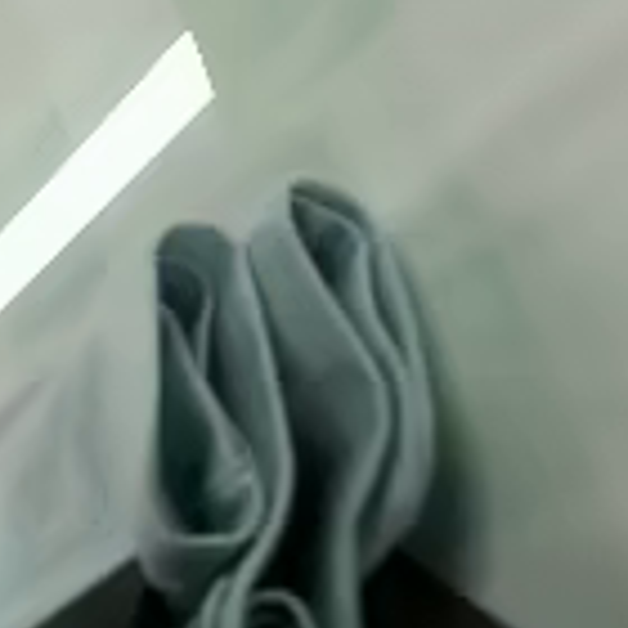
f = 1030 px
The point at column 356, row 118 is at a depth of 7.0 inches.
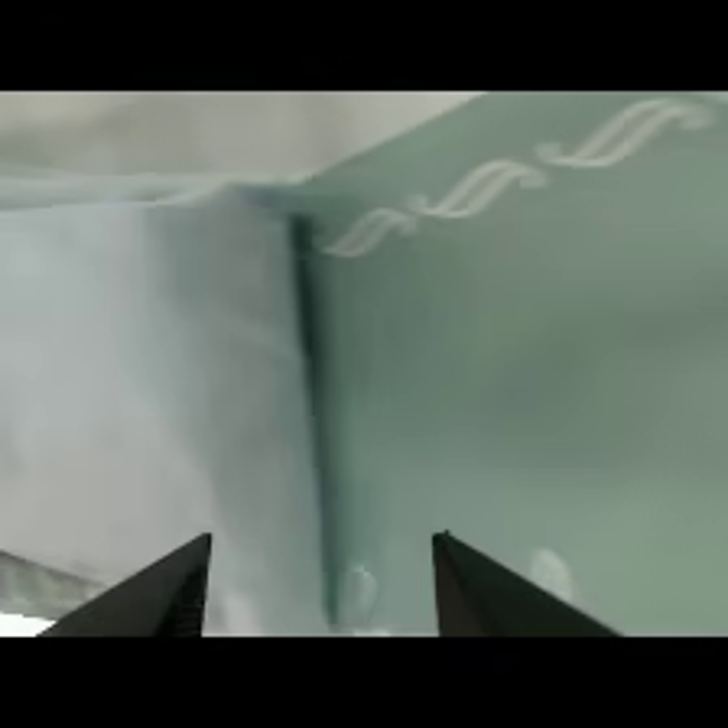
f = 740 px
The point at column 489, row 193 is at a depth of 6.7 inches.
